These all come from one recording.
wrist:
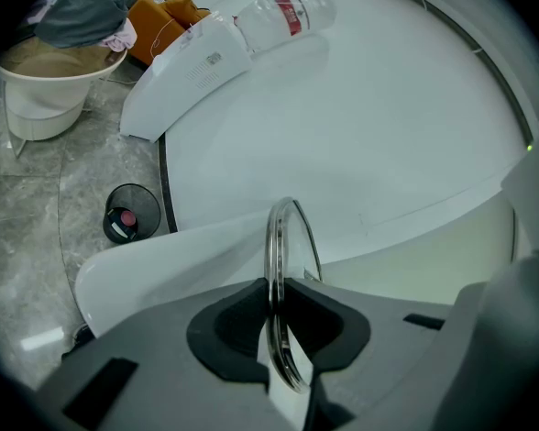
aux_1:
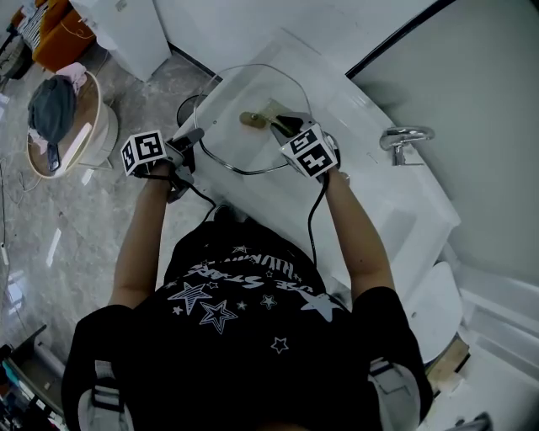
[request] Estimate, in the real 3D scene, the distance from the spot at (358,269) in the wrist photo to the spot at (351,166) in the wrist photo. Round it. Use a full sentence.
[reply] Taking depth into account, the spot at (358,269) in the wrist photo and the spot at (351,166) in the wrist photo are 0.49 meters apart.
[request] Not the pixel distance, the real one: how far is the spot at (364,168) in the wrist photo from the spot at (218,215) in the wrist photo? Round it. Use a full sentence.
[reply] The distance separating the spot at (364,168) in the wrist photo and the spot at (218,215) in the wrist photo is roughly 0.64 meters.
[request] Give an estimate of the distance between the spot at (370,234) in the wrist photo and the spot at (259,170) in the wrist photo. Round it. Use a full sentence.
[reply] The vector from the spot at (370,234) in the wrist photo to the spot at (259,170) in the wrist photo has a length of 0.50 meters.
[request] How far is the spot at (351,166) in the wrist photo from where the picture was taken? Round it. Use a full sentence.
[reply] The distance between the lens and the spot at (351,166) in the wrist photo is 0.44 meters.
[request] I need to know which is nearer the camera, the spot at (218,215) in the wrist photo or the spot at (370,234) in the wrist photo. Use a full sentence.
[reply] Of the spot at (370,234) in the wrist photo and the spot at (218,215) in the wrist photo, the one nearer the lens is the spot at (370,234) in the wrist photo.
